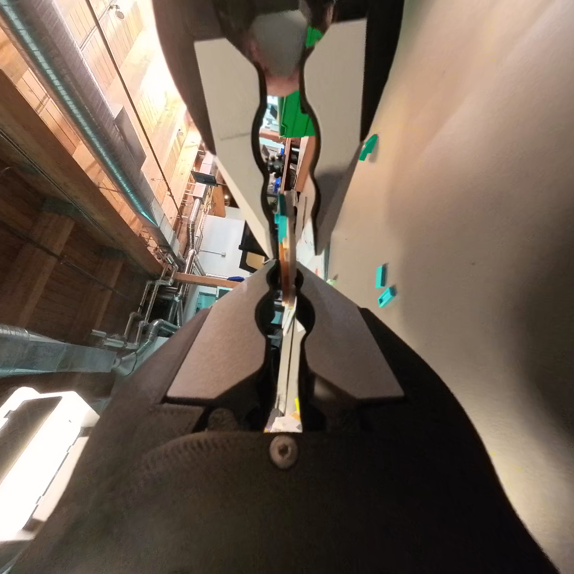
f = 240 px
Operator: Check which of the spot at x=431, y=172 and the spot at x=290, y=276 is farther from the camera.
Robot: the spot at x=431, y=172
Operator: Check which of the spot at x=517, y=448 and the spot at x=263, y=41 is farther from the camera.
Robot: the spot at x=263, y=41
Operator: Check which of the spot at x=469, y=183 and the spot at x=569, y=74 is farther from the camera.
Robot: the spot at x=469, y=183
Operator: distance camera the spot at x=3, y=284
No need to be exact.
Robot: about 256 cm
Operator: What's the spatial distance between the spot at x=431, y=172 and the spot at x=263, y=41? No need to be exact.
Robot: about 11 cm
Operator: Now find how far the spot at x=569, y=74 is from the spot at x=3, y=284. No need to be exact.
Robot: about 398 cm
